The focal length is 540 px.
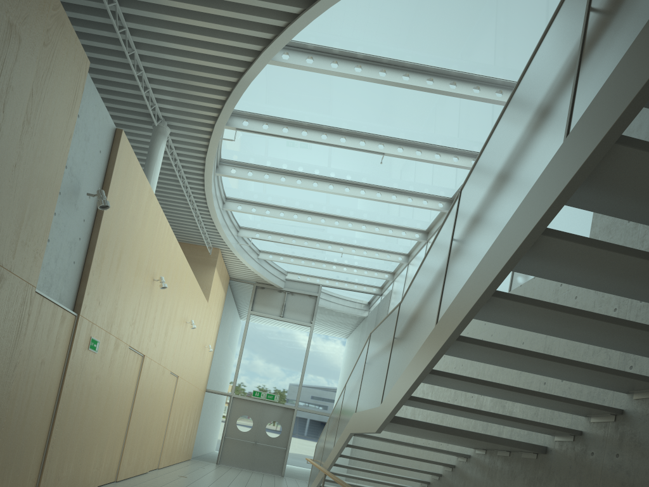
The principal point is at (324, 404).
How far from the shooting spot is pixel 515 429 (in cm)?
564

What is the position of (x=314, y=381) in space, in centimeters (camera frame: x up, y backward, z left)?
(72, -1665, 32)

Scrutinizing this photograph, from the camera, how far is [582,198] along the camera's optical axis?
7.67ft

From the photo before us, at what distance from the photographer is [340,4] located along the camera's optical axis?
5.78 metres

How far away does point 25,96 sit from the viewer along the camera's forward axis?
3.89 m

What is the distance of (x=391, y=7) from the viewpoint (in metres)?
5.73

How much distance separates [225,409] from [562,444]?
1272cm

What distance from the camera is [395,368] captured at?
15.3ft

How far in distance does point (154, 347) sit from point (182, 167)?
10.2 ft

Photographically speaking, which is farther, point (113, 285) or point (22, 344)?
point (113, 285)

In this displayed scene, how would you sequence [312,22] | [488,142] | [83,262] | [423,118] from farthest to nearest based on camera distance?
[423,118] > [312,22] > [83,262] > [488,142]

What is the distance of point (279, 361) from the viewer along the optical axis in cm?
1658

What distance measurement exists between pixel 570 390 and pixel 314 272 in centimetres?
1252

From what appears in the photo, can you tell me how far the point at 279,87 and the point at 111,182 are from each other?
119 inches

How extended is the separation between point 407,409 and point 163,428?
5057 mm

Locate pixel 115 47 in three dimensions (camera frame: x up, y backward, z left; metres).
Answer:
(4.10, -6.19, 2.41)

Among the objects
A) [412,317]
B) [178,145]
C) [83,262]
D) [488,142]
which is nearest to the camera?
[488,142]

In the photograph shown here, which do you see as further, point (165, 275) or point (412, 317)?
point (165, 275)

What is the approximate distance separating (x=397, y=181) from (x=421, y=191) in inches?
22.0

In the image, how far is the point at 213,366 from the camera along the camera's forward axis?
16.4 metres

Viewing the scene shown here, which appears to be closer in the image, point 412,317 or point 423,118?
point 412,317

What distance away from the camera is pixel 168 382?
10.9 metres

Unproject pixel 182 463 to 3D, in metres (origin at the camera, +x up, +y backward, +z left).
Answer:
(-1.54, -14.08, 3.70)
